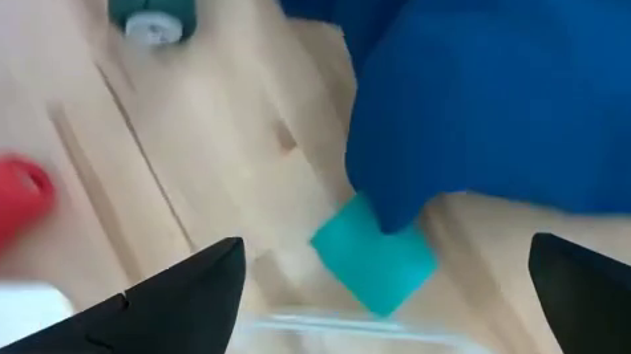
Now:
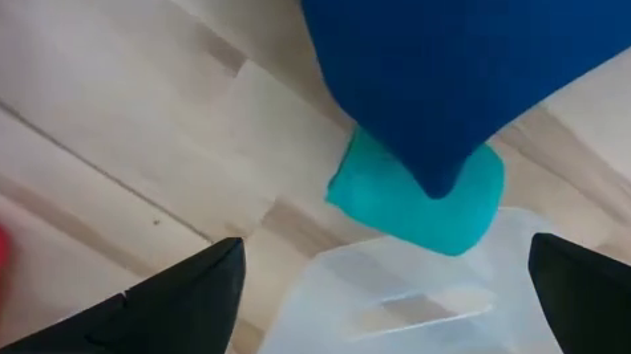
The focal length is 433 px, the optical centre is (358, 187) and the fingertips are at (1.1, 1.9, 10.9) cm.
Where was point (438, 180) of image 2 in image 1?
[394, 220]
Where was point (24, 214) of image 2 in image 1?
[78, 186]
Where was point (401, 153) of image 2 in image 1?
[374, 197]
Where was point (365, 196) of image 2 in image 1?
[338, 240]
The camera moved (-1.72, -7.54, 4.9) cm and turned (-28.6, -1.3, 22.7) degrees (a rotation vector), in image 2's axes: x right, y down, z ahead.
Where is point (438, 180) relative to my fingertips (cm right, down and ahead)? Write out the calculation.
In image 1: (394, 220)
Lens distortion: small
With the camera's turn undone = (394, 220) rotated by (28.6, 1.3, -22.7) degrees = (373, -23)
Parallax in y = -23 − 180 = -203 px
Pixels from centre = -23 − 187 = -210 px
Depth = (focal length × move down − pixels from centre × move ahead) / parallax = (433 × (-7.54) − (-210) × 4.9) / (-203) = (-3264.82 − (-1029)) / (-203) = -2235.82 / (-203) = 11.0 cm
Right of the camera = (x − centre x) × depth / focal length = (438 − 358) × 11.0 / 433 = 2.0 cm
Down from the camera = (y − centre y) × depth / focal length = (180 − 187) × 11.0 / 433 = -0.2 cm
Offset = (right, down, depth) − fingertips = (2.0, -0.2, 11.0) − (1.1, 1.9, 10.9) = (0.9, -2.1, 0.1) cm
Between the fingers? no
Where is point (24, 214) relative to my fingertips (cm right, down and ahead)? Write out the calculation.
In image 1: (78, 186)
Lens distortion: small
With the camera's turn undone = (78, 186) rotated by (28.6, 1.3, -22.7) degrees = (53, 80)
Parallax in y = 80 − 214 = -134 px
Pixels from centre = 80 − 187 = -107 px
Depth = (focal length × move down − pixels from centre × move ahead) / parallax = (433 × (-7.54) − (-107) × 4.9) / (-134) = (-3264.82 − (-524.3)) / (-134) = -2740.52 / (-134) = 20.5 cm
Right of the camera ≈ -16.1 cm
Down from the camera ≈ 1.3 cm
Offset = (right, down, depth) − fingertips = (-16.1, 1.3, 20.5) − (1.1, 1.9, 10.9) = (-17.2, -0.6, 9.6) cm
Between the fingers? no
